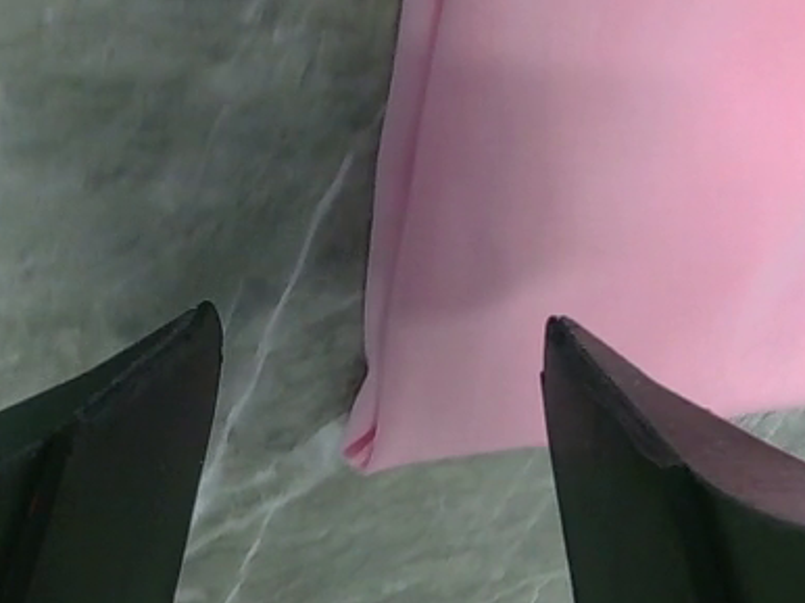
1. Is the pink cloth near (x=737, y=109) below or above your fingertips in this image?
Above.
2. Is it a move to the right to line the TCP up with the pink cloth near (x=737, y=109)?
Yes.
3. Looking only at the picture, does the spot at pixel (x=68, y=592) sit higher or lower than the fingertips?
Lower.
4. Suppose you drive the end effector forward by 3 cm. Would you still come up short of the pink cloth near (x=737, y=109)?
Yes.
